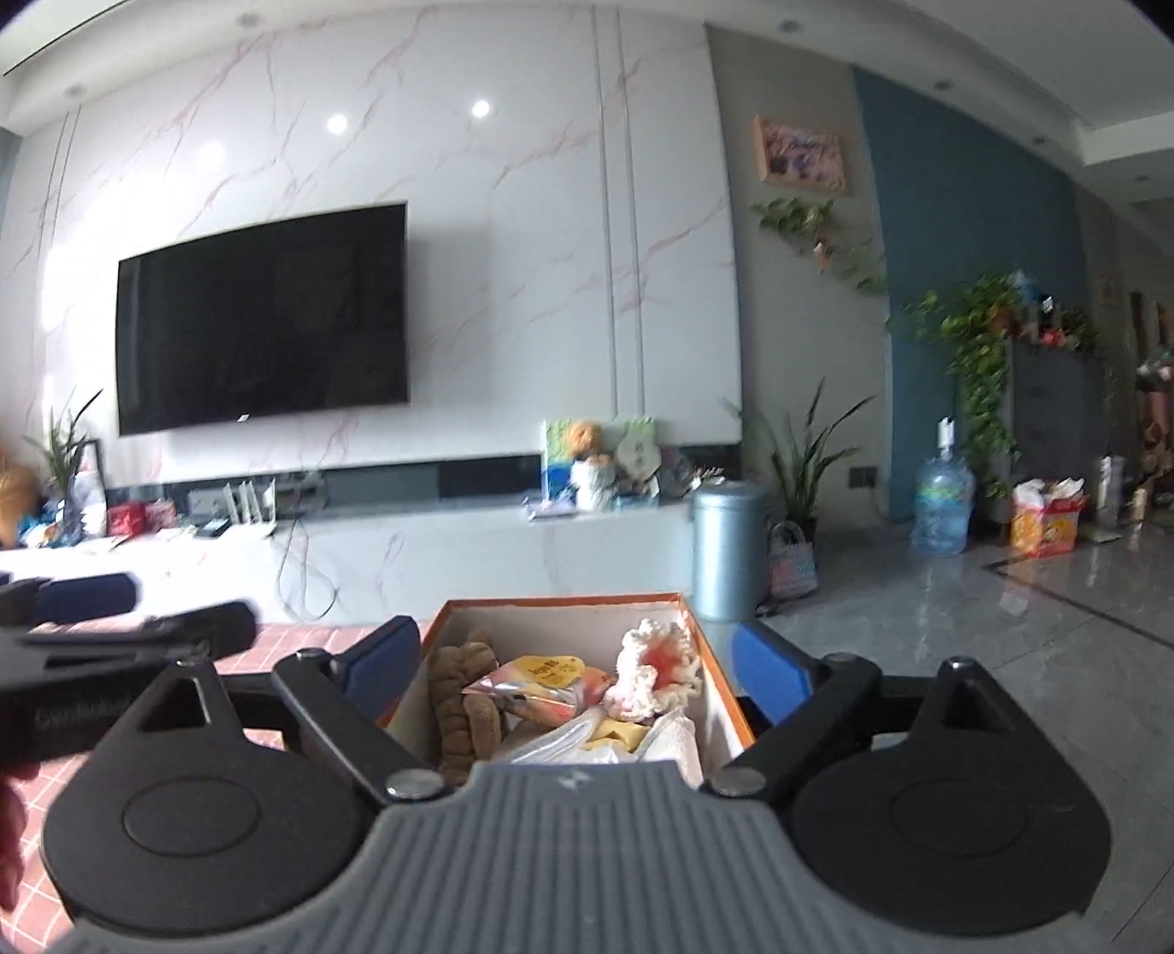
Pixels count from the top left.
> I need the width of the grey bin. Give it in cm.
22 cm
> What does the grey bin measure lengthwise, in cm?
42 cm
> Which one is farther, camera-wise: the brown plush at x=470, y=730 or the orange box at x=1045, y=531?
The orange box
